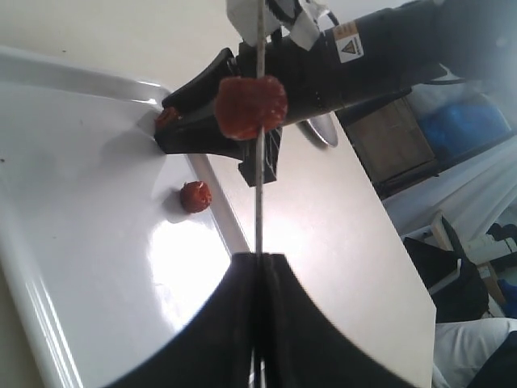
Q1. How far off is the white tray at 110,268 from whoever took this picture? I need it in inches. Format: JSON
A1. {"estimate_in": 9.1}

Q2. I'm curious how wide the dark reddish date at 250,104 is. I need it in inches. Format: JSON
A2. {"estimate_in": 0.9}

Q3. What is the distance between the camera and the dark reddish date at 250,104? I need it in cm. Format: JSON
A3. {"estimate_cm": 11.6}

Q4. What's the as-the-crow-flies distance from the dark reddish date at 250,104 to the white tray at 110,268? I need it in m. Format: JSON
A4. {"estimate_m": 0.159}

